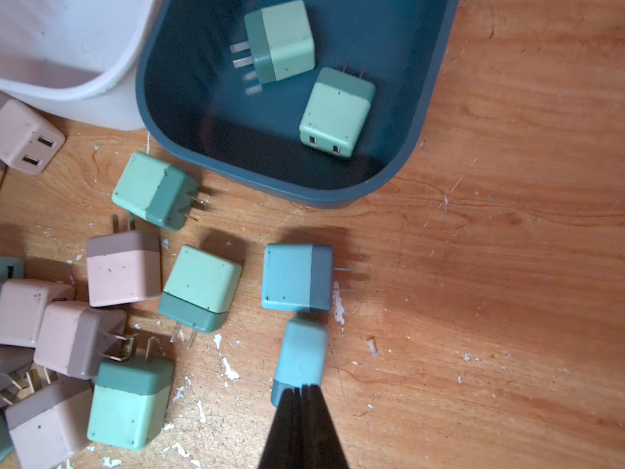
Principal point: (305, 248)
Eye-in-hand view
To reach the light blue plug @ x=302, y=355, what x, y, z offset in inches should be added to the fingertip position? Axes are the camera's: x forward, y left, z up. [2.9, 0.0, -0.5]
